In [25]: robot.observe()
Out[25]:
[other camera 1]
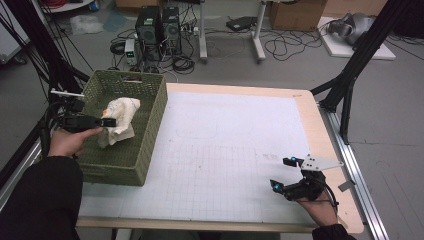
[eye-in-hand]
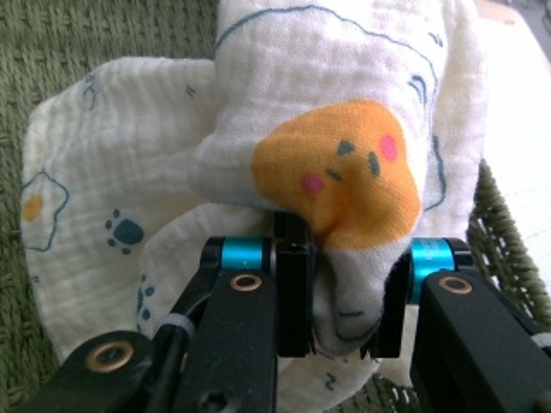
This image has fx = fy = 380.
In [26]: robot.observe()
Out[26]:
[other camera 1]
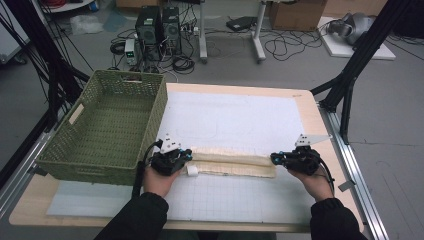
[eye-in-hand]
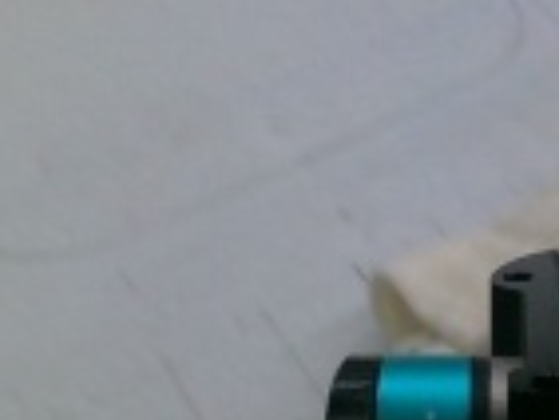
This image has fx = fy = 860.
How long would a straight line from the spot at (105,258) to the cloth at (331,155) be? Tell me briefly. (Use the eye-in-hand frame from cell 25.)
About 8.8 cm apart.
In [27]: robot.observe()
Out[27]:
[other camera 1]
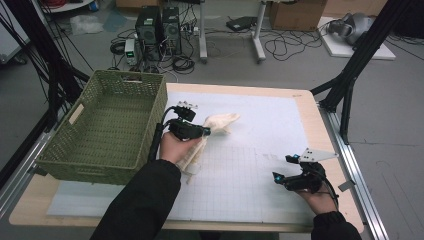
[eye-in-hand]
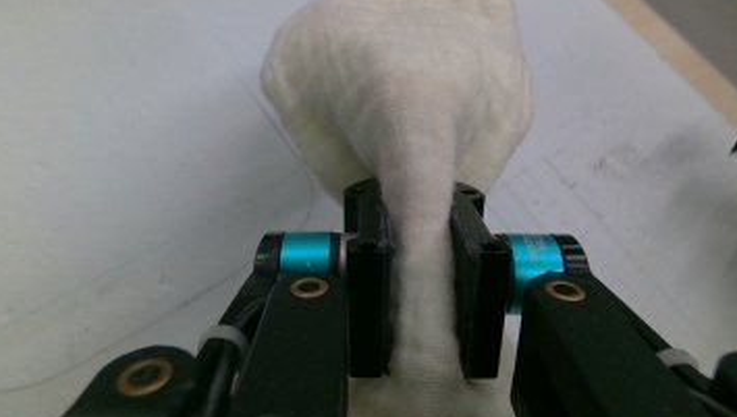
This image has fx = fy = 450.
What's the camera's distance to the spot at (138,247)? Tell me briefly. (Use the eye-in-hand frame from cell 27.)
Looks like 17.4 cm.
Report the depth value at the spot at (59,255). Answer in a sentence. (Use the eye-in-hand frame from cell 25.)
It's about 12.1 cm away.
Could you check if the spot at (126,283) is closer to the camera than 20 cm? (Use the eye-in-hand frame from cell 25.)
yes
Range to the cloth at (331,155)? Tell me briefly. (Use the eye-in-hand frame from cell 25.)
Depth: 7.6 cm.
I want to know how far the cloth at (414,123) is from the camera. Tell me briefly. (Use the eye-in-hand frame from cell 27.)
9.6 cm, roughly.
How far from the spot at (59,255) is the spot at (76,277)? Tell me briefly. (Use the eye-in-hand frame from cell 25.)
approx 0.9 cm
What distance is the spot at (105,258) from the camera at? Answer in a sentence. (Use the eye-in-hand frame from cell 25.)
The camera is 12.5 cm from the spot at (105,258).
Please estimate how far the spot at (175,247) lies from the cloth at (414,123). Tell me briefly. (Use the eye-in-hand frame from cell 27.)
Close to 12.4 cm.
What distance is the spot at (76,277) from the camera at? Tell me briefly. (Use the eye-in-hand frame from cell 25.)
Around 12.2 cm.
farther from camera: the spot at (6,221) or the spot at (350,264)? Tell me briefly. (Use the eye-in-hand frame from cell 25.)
The spot at (6,221), by depth.
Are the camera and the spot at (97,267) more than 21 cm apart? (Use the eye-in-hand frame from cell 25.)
no
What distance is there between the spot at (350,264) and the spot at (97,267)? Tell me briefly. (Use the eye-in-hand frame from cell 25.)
8.7 cm or so.
